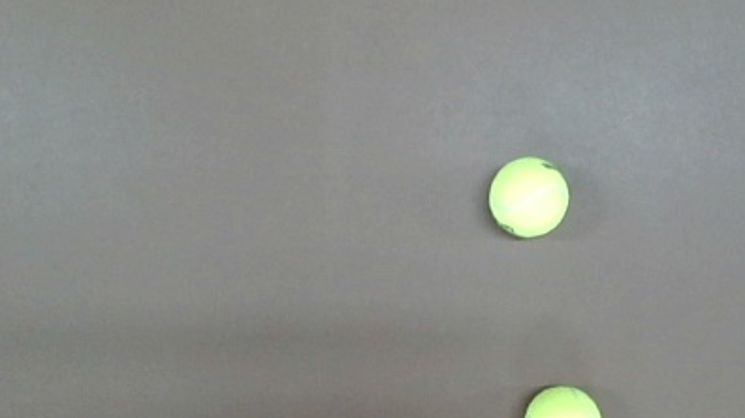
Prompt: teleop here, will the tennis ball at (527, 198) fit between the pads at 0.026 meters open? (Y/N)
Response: N

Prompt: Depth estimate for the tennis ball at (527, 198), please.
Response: 595 millimeters

